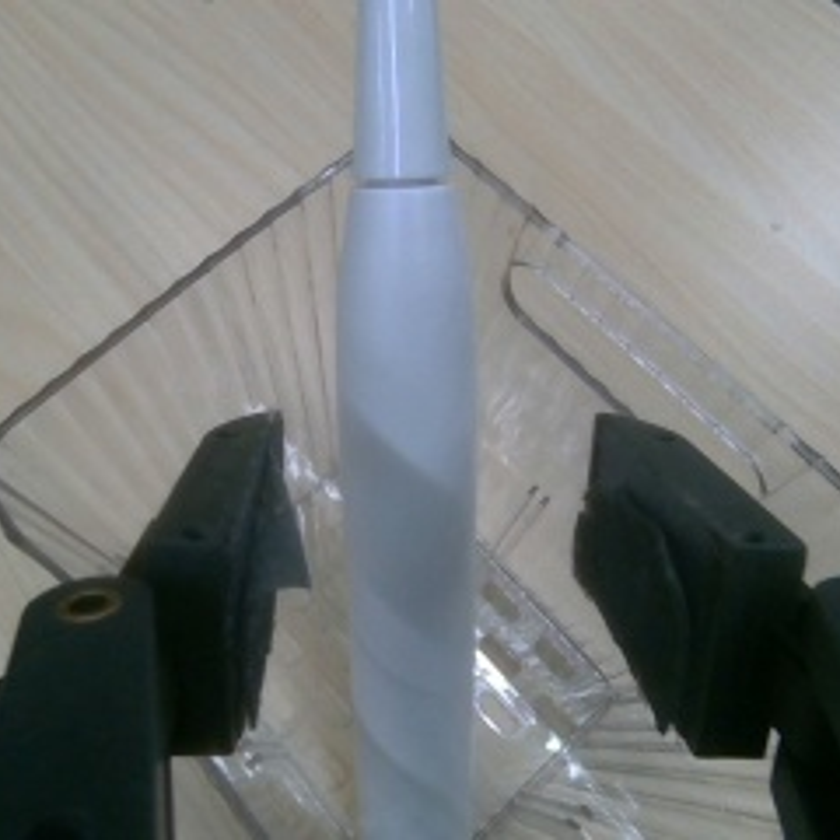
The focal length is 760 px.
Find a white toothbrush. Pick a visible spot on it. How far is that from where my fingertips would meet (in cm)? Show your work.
Where the fingertips would meet: pixel (426, 464), depth ≈ 11.2 cm
White toothbrush: pixel (407, 509), depth ≈ 12.0 cm
Forward = object depth - fingertip depth = 12.0 - 11.2 = 0.8 cm
Right of the fingertips ≈ -0.2 cm
Down from the fingertips ≈ 0.8 cm
Distance = √(forward² + right² + down²) = √(0.8² + (-0.2)² + 0.8²) = 1.1 cm
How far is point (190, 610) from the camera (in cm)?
7.0
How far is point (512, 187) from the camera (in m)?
0.267
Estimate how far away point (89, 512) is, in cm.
13.5
